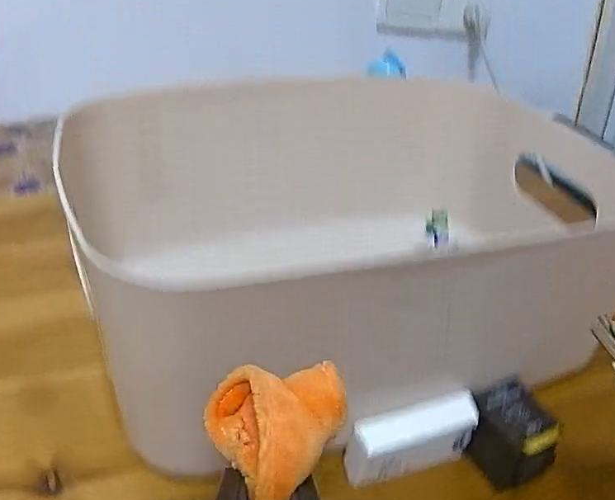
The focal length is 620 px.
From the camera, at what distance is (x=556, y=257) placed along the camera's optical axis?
0.248 meters

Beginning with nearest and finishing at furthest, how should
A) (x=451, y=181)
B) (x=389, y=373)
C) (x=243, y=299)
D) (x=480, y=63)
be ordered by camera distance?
(x=243, y=299) → (x=389, y=373) → (x=451, y=181) → (x=480, y=63)

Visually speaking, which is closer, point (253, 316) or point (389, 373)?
point (253, 316)

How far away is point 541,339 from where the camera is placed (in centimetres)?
28.7

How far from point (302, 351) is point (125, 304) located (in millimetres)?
66

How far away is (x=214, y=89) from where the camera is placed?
367 mm

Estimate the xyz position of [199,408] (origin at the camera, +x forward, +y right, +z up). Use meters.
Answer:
(0.223, -0.041, -0.059)

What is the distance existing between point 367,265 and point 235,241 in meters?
0.225

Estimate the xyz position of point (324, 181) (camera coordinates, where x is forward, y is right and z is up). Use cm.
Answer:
(42.9, 1.2, 4.8)

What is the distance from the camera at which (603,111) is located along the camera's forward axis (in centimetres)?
94.0

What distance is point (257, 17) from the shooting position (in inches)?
26.95

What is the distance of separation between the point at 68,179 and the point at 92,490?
149mm

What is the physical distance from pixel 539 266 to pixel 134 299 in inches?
6.40

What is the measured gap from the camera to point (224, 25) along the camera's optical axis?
67.5cm

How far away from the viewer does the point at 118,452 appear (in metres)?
0.271

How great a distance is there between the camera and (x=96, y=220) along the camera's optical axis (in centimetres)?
35.5

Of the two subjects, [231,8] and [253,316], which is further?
[231,8]
